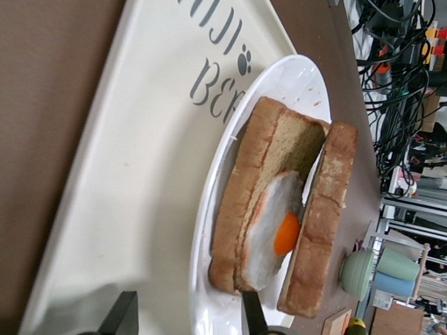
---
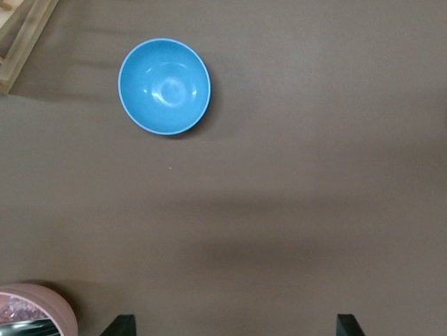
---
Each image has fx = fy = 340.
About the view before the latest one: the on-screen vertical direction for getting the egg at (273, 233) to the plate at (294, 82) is up
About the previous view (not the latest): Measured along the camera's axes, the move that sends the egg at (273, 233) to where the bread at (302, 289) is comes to 0.008 m right, 0.026 m down and 0.045 m back.
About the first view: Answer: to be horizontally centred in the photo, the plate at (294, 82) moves left.
